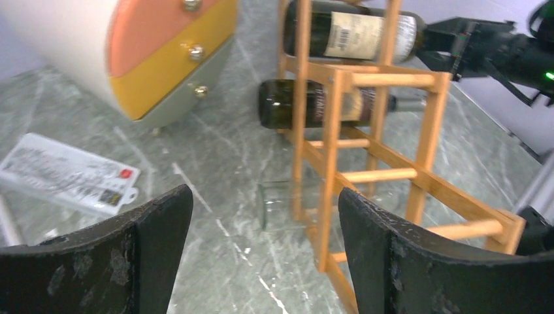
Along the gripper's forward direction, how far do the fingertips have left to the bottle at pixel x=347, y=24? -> 0.298 metres
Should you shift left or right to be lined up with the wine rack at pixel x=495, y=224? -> Right
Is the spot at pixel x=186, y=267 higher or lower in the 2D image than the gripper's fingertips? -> Lower
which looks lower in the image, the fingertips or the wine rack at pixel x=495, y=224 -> The wine rack at pixel x=495, y=224
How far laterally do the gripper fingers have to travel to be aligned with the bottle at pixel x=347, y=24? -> 0.098 metres right
